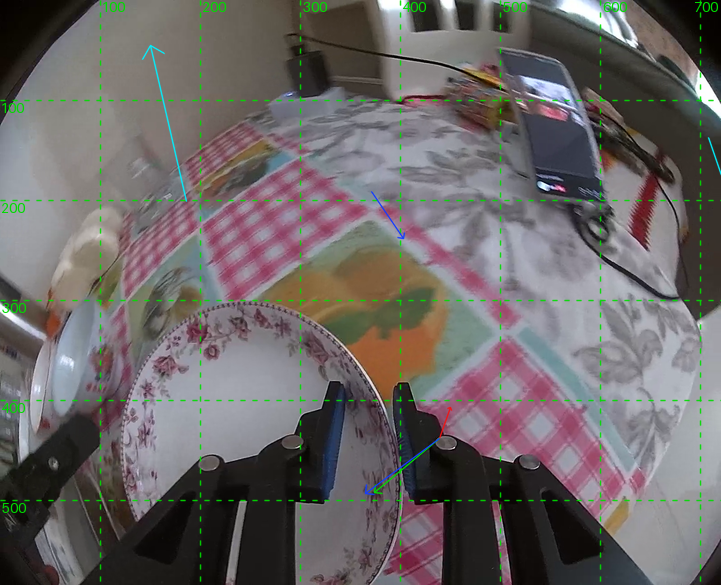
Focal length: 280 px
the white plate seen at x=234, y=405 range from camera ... 0.141 meters
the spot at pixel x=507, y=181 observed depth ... 0.185 meters
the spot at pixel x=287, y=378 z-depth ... 0.139 meters
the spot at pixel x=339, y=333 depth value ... 0.155 meters
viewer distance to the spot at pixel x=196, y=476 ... 0.056 meters
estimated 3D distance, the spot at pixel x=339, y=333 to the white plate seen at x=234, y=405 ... 0.075 meters
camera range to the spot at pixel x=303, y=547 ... 0.103 meters
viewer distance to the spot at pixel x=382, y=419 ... 0.102 meters
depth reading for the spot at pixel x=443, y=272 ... 0.160 meters
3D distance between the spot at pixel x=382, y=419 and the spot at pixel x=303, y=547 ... 0.087 meters
